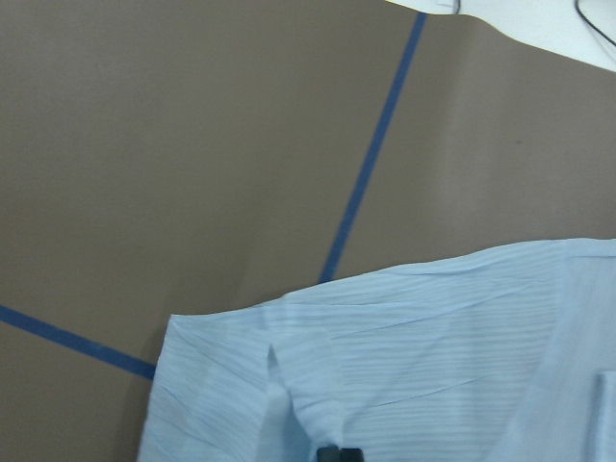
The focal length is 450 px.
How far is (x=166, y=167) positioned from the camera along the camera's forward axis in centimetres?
35.7

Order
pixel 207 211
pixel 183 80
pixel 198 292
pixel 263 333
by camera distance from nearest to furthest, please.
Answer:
pixel 263 333 → pixel 198 292 → pixel 207 211 → pixel 183 80

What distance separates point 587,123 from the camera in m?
0.418

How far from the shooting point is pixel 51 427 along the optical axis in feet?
0.956

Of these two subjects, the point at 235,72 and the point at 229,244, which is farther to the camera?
the point at 235,72

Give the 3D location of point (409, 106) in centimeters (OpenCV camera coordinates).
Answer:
(9.0, -11.4, 40.2)

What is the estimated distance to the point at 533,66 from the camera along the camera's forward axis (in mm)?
435

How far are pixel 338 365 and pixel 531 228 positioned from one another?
0.663ft

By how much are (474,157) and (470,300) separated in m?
0.130

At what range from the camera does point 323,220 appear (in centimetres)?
35.7

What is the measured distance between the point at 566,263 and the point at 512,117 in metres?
0.142

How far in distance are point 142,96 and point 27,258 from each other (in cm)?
15.6

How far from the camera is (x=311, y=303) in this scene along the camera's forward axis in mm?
322

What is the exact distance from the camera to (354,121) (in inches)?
15.40

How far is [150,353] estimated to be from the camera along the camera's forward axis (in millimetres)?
311

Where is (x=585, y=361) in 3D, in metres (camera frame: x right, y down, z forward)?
(0.204, 0.094, 0.329)

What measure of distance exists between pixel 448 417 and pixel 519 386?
59mm

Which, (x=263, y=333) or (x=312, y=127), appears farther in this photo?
(x=312, y=127)

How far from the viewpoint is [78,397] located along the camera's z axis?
0.299 m

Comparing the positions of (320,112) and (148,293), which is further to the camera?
(320,112)

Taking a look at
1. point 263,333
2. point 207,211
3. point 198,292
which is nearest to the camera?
point 263,333

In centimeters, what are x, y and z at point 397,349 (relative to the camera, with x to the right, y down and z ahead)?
(6.3, 8.1, 31.4)

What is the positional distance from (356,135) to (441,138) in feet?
0.246
